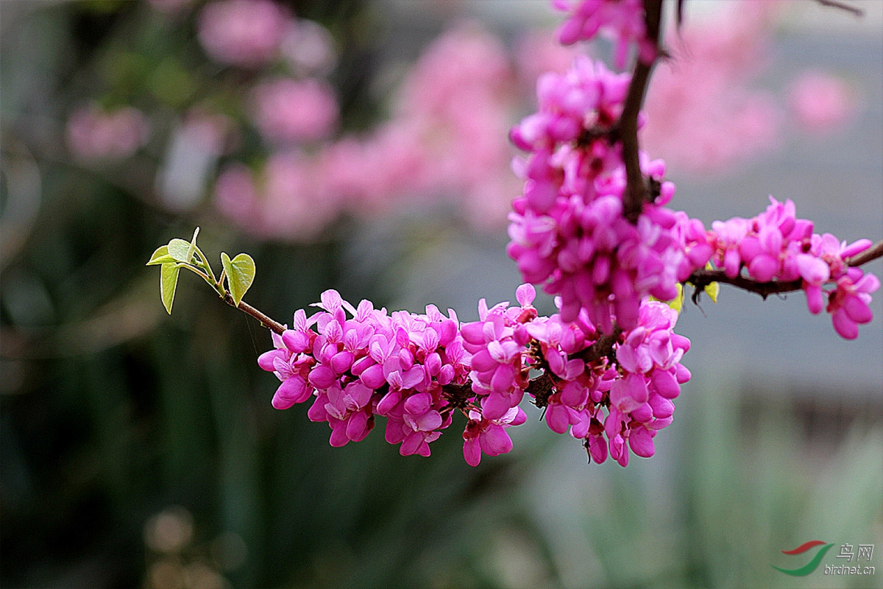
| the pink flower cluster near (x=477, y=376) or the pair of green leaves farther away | The pair of green leaves. |
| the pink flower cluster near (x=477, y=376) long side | 0.135 m. |
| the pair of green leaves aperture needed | 0.035 m. |
